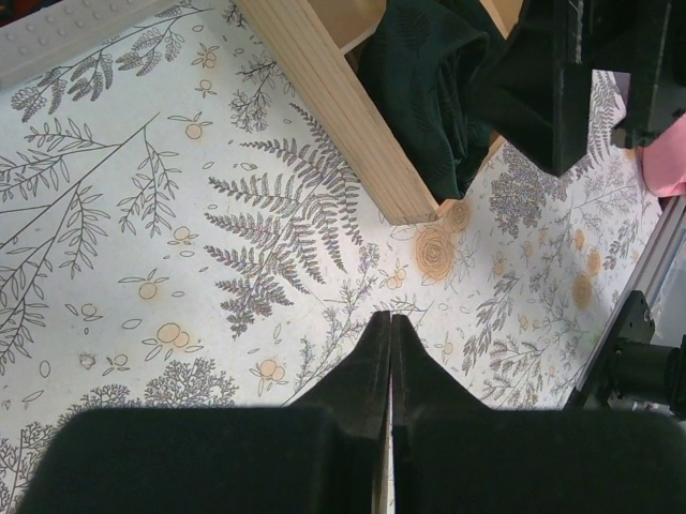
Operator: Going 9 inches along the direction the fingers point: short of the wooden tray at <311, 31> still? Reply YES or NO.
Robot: NO.
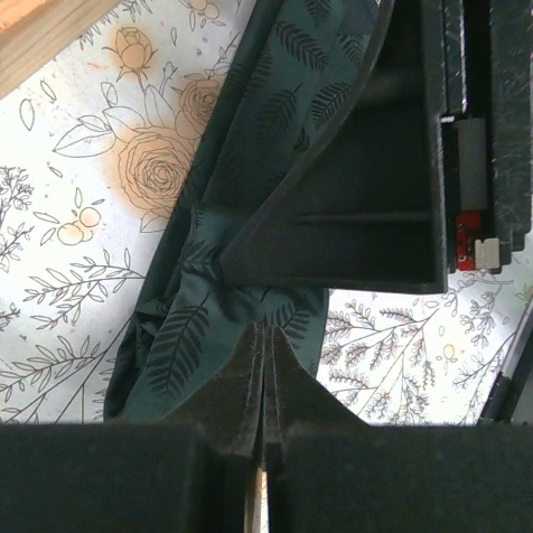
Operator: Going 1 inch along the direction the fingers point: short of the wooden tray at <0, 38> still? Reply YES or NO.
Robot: YES.
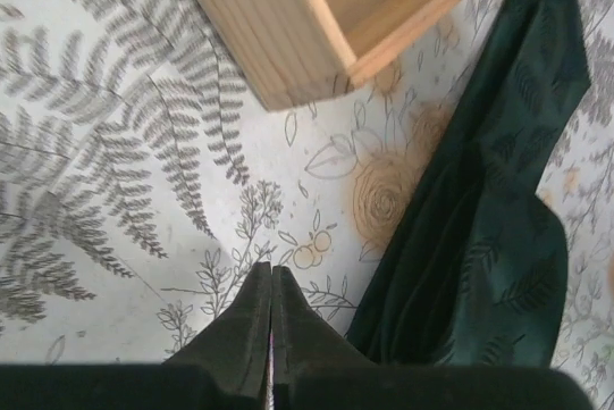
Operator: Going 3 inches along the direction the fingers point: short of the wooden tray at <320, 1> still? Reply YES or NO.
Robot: NO.
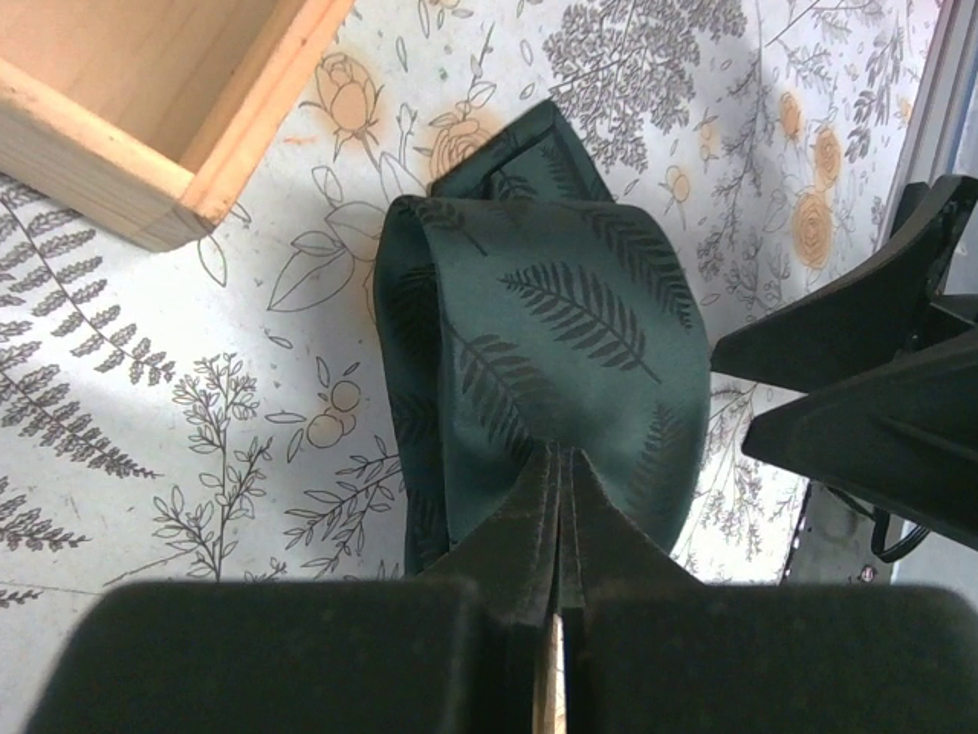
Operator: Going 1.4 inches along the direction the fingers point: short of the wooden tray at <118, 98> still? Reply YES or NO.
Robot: YES.
